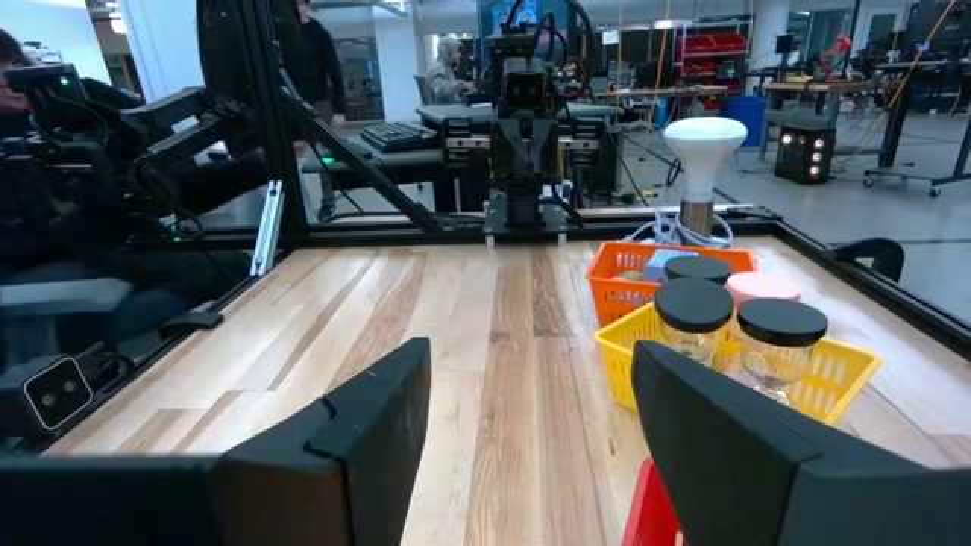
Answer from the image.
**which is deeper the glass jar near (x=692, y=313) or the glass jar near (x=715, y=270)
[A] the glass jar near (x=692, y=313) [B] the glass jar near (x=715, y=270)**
[B]

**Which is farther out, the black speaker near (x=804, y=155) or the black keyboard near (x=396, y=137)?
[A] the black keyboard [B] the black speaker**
[B]

